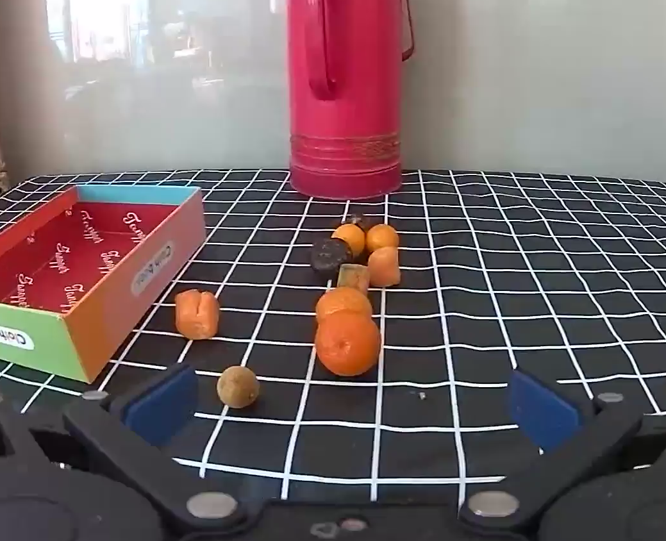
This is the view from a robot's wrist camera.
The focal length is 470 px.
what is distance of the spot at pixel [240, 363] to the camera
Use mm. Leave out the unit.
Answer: 312
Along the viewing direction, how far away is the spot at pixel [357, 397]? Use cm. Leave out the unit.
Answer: 28.1
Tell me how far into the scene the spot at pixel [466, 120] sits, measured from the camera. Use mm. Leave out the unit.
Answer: 645
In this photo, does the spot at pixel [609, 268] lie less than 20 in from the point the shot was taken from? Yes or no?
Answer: Yes.
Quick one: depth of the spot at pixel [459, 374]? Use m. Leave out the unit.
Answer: 0.294
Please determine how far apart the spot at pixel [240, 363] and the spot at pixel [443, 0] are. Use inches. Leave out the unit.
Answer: 21.6
